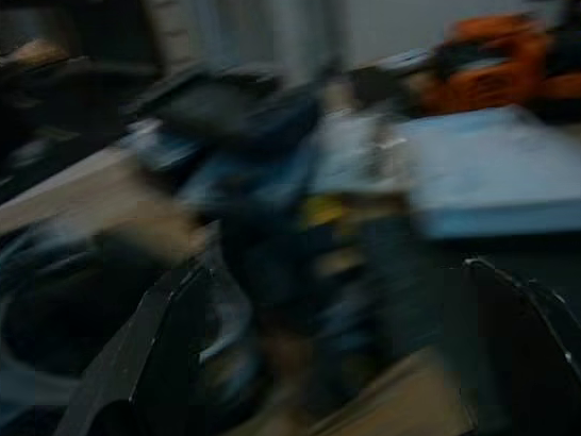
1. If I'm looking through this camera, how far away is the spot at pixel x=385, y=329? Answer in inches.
8.7 inches
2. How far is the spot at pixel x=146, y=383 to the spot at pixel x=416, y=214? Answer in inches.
9.9 inches
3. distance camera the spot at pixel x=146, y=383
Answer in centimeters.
7.0 centimeters
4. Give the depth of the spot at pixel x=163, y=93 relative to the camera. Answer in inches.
16.4 inches
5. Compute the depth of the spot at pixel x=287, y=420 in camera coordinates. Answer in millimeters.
195 millimeters
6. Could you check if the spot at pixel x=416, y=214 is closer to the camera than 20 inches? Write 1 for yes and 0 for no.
1
